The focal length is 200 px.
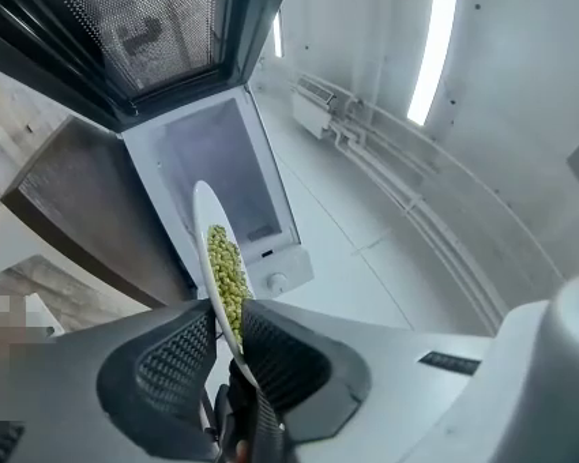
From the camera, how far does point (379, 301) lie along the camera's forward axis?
2.283m

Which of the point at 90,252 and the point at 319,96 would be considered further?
the point at 319,96

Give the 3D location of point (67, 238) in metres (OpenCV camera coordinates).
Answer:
(-0.178, 0.016, 0.110)

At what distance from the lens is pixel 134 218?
9.83 inches

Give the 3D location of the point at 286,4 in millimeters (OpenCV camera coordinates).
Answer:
(239, -3974, 2411)

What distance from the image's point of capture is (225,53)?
18.6 centimetres

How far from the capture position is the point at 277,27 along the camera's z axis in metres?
2.546

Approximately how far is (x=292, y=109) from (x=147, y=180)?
4432 millimetres

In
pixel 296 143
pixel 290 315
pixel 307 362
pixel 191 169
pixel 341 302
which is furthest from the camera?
pixel 296 143

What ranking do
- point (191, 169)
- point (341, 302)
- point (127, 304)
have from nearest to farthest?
point (127, 304) < point (191, 169) < point (341, 302)

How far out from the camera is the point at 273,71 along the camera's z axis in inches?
144.93

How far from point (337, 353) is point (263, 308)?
4.5cm

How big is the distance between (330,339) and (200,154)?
0.593 meters

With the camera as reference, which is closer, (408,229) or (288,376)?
(288,376)

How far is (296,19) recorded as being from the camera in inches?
101.23

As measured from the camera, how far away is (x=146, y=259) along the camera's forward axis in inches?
9.85

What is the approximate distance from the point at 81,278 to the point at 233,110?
356mm

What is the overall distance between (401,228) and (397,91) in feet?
5.690

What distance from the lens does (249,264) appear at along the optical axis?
424 millimetres

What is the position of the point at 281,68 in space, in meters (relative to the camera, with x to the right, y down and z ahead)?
(-0.002, -3.283, 3.448)

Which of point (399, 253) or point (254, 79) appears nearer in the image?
point (399, 253)

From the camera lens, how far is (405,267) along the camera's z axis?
2485 mm

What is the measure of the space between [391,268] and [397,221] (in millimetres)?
685
